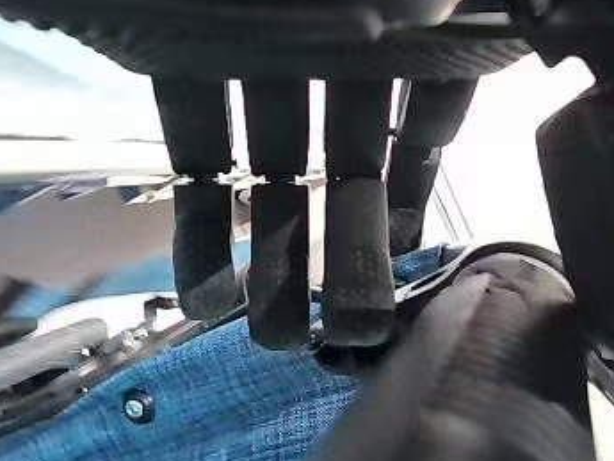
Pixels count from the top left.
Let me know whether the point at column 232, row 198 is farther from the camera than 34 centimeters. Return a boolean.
False
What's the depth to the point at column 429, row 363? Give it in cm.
Close to 7.8 centimeters.
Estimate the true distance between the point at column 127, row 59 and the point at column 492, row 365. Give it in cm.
Straight line: 6.8 centimeters.
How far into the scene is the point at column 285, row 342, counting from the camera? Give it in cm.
Estimated at 11.9 centimeters.
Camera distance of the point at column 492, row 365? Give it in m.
Roughly 0.075 meters from the viewpoint.
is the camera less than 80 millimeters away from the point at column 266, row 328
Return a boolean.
False
